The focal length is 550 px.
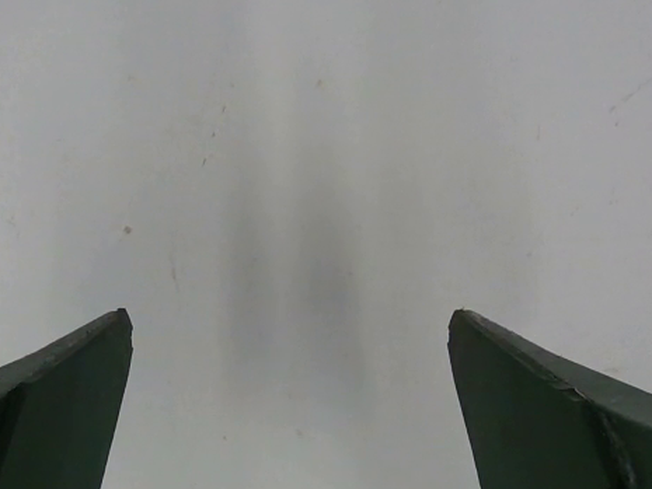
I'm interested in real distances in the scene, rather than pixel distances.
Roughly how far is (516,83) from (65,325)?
28.5cm

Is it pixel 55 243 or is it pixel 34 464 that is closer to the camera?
pixel 34 464

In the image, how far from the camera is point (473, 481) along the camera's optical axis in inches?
11.37

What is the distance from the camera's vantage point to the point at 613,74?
0.304 meters

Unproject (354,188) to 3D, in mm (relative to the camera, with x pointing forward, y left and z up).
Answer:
(301, -14, 31)

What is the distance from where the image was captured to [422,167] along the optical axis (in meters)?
0.302

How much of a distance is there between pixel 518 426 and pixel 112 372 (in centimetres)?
9.3

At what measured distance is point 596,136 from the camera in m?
0.303

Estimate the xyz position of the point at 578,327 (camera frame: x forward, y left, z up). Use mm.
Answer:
(295, -132, -44)

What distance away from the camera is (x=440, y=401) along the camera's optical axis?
0.292 meters

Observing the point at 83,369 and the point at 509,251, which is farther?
the point at 509,251

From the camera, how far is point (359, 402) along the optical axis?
0.293 m

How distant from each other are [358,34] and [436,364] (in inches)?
7.35

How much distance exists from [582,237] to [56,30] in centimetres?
32.3

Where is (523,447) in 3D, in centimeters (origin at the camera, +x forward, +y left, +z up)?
(10.4, -3.7, -3.8)

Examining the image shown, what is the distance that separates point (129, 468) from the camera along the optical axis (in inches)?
11.53

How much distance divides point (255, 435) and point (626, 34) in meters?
0.296

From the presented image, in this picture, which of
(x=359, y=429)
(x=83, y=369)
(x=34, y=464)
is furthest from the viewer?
(x=359, y=429)

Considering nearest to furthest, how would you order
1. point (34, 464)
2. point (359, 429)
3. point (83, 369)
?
point (34, 464) < point (83, 369) < point (359, 429)

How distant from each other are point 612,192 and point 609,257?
3.5 centimetres

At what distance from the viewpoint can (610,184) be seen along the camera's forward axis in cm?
30.1

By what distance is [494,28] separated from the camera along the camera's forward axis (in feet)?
1.007
